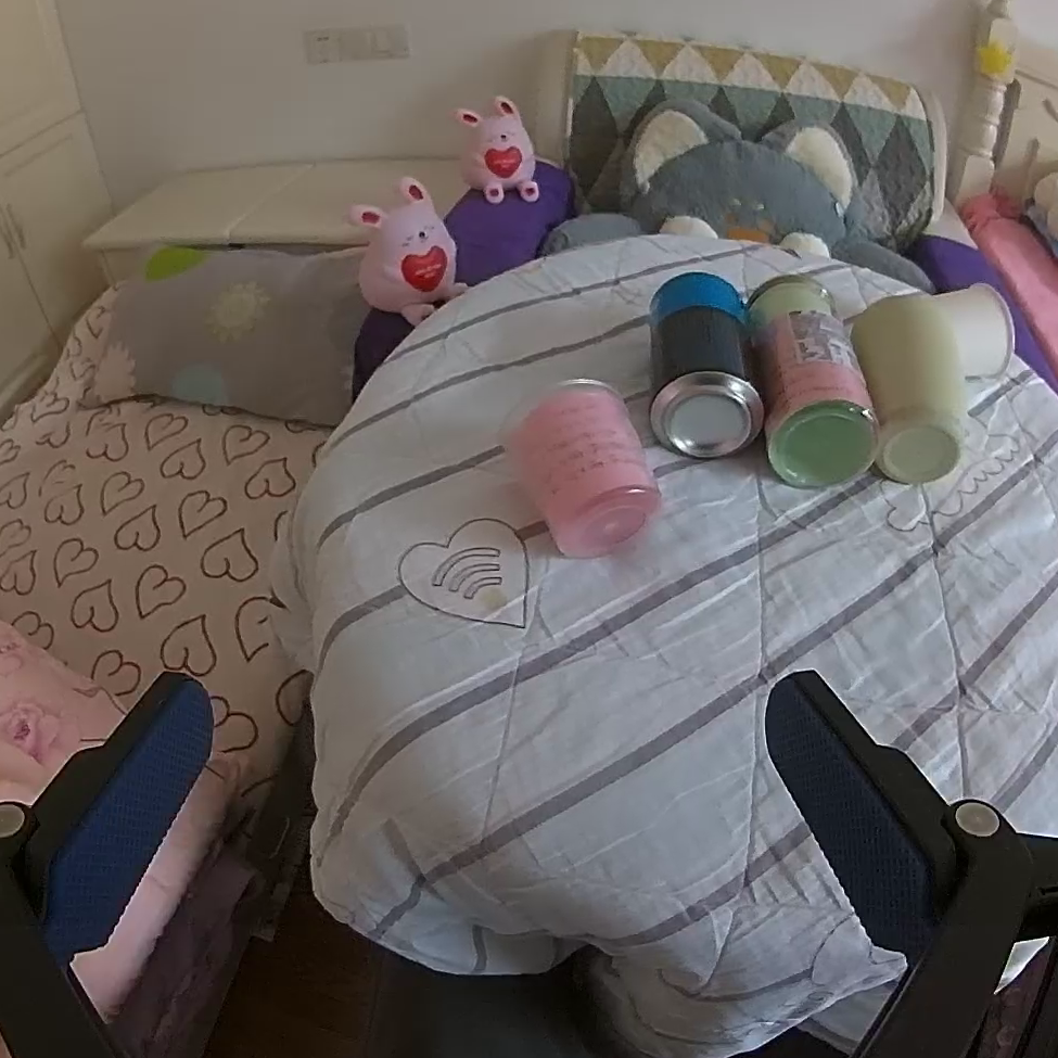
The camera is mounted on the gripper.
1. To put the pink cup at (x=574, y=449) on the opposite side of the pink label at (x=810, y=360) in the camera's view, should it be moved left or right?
right
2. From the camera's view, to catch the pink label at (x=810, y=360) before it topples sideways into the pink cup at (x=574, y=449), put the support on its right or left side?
left
